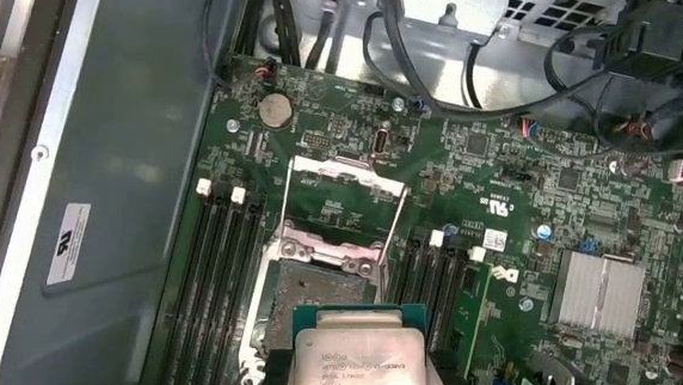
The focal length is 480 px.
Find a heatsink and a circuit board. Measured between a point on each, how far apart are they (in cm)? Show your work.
Heatsink: at (597, 293), depth ≈ 26.8 cm
Circuit board: at (521, 208), depth ≈ 28.2 cm
Gap across the image ≈ 6.1 cm
Depth gap = 28.2 - 26.8 = 1.4 cm
Straight-line distance = sqrt(gap across the image^2 + depth gap^2) = sqrt(6.1^2 + 1.4^2) = 6.3 cm
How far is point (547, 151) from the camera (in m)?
0.284
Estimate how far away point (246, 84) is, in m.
0.289
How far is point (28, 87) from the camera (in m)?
0.137
